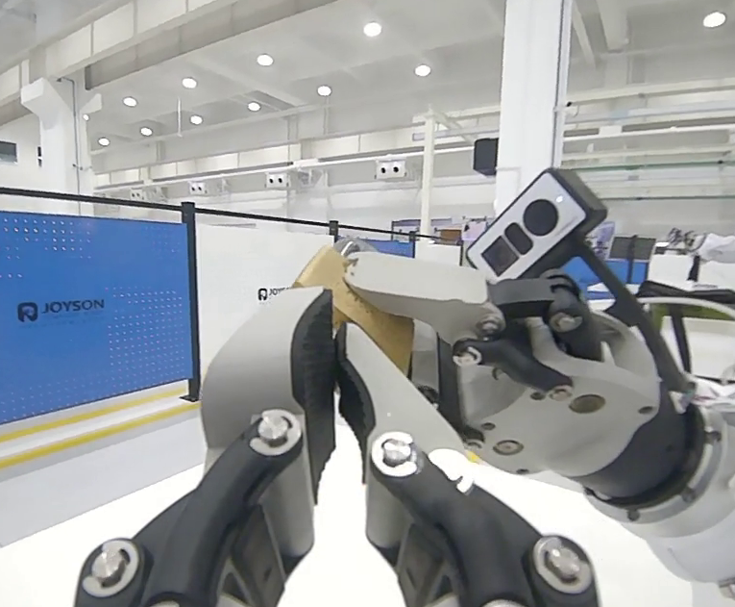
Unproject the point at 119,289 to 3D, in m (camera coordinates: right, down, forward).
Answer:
(-1.251, -0.075, 2.273)

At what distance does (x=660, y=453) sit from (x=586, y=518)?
0.46 metres

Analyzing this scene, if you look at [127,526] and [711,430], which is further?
[127,526]

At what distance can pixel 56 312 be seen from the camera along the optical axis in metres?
2.02

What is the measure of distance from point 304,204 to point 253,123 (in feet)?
4.45

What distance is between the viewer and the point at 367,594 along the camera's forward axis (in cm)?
40.9

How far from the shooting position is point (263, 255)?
315.4 centimetres

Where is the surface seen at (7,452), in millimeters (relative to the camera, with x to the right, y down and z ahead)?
(-1518, 622, 1799)

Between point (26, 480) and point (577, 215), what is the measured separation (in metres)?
2.09

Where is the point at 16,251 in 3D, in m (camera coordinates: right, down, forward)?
(-1.480, -0.223, 1.867)

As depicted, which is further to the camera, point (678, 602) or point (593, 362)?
point (678, 602)

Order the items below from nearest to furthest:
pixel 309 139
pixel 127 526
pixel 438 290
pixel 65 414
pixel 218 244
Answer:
1. pixel 438 290
2. pixel 127 526
3. pixel 65 414
4. pixel 218 244
5. pixel 309 139

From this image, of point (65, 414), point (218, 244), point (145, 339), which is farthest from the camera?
point (218, 244)

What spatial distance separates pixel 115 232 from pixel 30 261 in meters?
0.42

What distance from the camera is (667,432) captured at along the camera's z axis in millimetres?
178

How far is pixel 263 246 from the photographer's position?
3.15 m

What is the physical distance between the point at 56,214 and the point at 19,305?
436 mm

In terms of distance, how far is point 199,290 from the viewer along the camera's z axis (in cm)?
271.2

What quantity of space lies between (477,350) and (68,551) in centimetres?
50.4

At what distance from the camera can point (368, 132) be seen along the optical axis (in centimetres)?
610.2

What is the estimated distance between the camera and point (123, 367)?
2315mm

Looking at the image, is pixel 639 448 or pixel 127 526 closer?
pixel 639 448

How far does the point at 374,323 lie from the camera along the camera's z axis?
15.0cm
